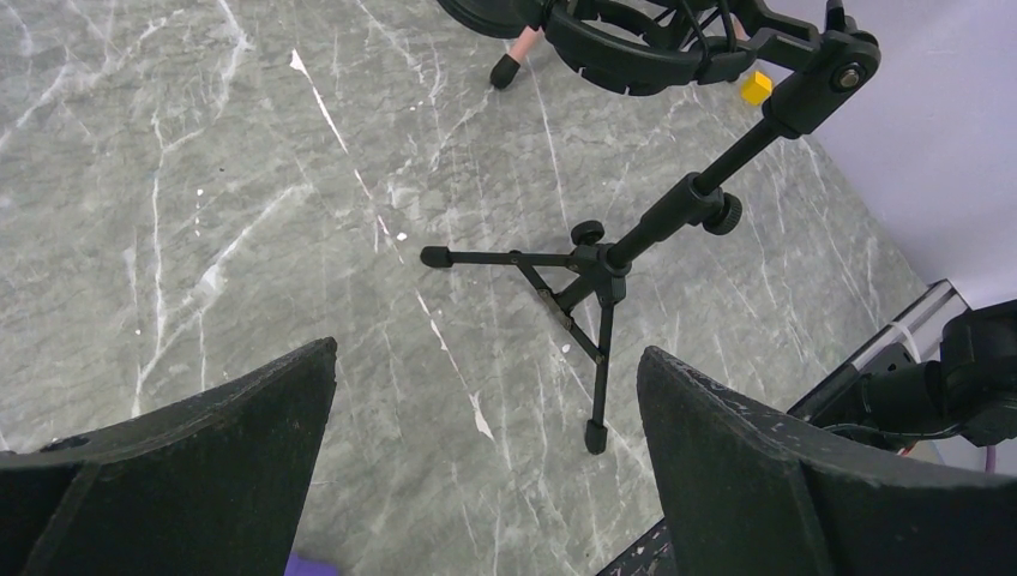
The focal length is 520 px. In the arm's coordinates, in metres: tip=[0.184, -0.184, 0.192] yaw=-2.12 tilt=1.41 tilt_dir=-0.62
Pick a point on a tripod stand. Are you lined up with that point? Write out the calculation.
Tripod stand: at (817, 89)
Going straight down, the gripper lands at: (366, 462)
Gap right in the image: about 0.110 m
Gap up in the image: about 0.105 m
Image right, in the arm's axes = (cos(yaw), sin(yaw)) = (cos(-2.12), sin(-2.12)) = (-0.522, -0.853)
Image up, in the arm's axes = (-sin(yaw), cos(yaw)) = (0.853, -0.522)
Move = gap right * image right + gap up * image up = 0.110 * (-0.522, -0.853) + 0.105 * (0.853, -0.522) = (0.032, -0.149) m
New position = tip + move = (0.184, -0.184) + (0.032, -0.149) = (0.216, -0.333) m
Distance to move = sqrt(0.032^2 + (-0.149)^2) = 0.152 m
Lined up (within 0.02 m)? 0.152 >= 0.02, so no
